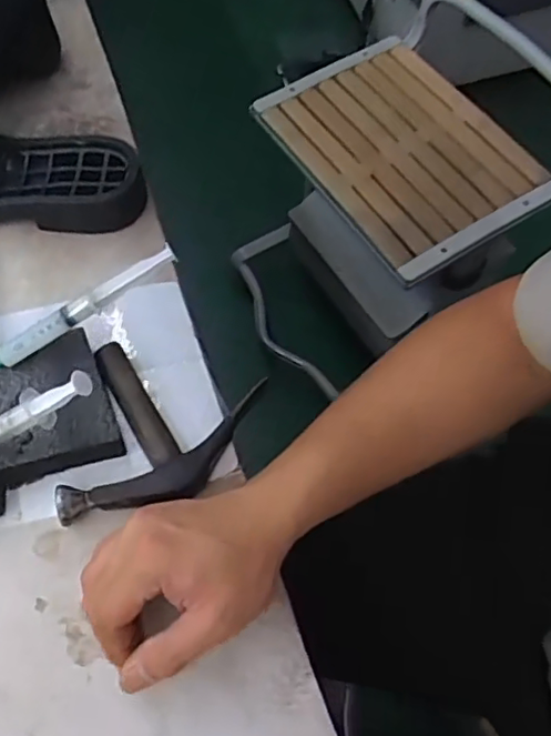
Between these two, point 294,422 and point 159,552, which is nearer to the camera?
point 159,552

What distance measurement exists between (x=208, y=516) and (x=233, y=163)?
1.351 m

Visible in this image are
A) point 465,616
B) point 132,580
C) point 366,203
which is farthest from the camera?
point 366,203

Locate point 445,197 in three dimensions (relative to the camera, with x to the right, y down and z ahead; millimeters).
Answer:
(234, -237, 943)

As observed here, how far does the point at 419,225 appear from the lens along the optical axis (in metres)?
0.914

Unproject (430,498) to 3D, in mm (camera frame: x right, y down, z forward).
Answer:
(126, 106, 575)

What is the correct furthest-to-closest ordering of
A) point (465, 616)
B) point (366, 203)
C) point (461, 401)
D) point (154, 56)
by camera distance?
1. point (154, 56)
2. point (366, 203)
3. point (465, 616)
4. point (461, 401)

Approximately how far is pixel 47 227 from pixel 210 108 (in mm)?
1181

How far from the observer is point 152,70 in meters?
1.685

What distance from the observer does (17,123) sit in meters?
0.641

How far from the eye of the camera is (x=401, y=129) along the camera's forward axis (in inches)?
38.96

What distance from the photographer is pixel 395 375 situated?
0.488 m

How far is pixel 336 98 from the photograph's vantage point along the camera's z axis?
1007 mm

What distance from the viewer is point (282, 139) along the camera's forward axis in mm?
994

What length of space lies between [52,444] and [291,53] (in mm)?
1470

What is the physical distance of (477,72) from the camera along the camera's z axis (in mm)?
1184

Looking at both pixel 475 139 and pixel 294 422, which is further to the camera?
pixel 294 422

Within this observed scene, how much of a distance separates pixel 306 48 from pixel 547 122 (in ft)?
2.037

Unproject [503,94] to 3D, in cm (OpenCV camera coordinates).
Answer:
(45.5, -54.5, 135.2)

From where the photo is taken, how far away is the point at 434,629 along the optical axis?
567 millimetres

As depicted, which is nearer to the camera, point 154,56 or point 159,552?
point 159,552

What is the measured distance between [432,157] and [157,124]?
2.936ft

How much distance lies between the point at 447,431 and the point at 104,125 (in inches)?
16.80
